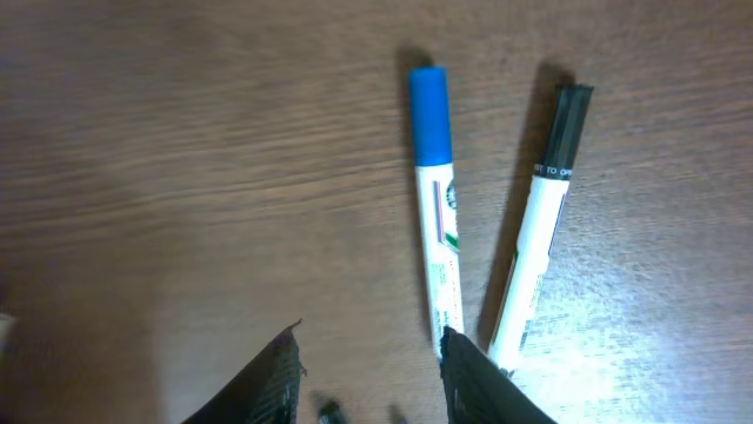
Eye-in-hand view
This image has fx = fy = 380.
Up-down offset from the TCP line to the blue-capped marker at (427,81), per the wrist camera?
55 mm up.
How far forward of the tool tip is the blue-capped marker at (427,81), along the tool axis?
Approximately 85 mm.
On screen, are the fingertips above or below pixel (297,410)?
The fingertips appear above pixel (297,410) in the 2D image.
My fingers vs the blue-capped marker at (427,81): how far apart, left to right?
Close to 21 mm to the right.
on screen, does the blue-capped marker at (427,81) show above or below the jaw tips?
The blue-capped marker at (427,81) appears above the jaw tips in the image.
